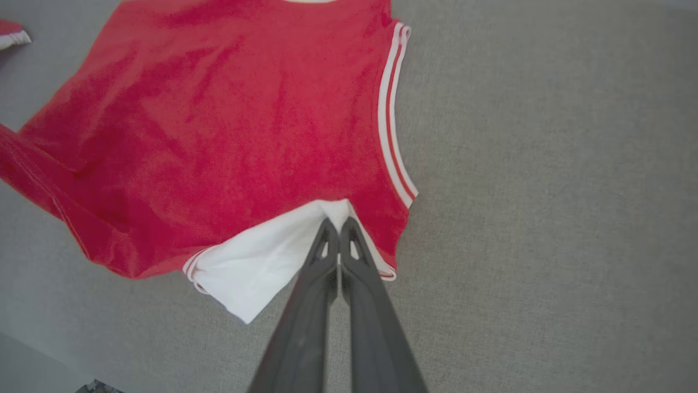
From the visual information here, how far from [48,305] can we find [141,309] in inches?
4.70

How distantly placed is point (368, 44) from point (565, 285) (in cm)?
25.2

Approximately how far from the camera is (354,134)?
0.22m

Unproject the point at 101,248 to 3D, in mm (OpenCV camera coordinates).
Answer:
(-214, 46, 226)

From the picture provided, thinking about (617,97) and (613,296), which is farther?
(617,97)

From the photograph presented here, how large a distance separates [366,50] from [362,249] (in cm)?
21.1

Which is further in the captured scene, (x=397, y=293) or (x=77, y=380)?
(x=77, y=380)

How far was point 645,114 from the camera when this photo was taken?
0.21 metres

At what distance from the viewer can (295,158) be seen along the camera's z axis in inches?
8.99

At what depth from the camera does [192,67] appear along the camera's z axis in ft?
0.82

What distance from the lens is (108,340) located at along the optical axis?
0.24 metres

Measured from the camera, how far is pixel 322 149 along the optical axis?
0.23 meters

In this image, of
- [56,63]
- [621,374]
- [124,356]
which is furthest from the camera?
[56,63]

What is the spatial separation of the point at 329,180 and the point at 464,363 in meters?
0.17

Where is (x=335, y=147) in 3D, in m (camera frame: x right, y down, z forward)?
(-0.010, -0.040, 0.224)

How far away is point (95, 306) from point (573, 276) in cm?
41.2

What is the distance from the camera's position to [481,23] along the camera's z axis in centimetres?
24.3

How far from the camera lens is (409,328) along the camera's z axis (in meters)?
0.20

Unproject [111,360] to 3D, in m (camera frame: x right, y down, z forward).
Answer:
(-0.226, 0.158, 0.245)

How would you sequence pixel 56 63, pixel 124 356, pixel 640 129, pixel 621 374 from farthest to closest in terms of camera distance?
pixel 56 63
pixel 124 356
pixel 640 129
pixel 621 374

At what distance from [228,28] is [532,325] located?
0.36m

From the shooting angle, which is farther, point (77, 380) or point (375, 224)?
point (77, 380)

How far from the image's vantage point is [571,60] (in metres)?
0.23
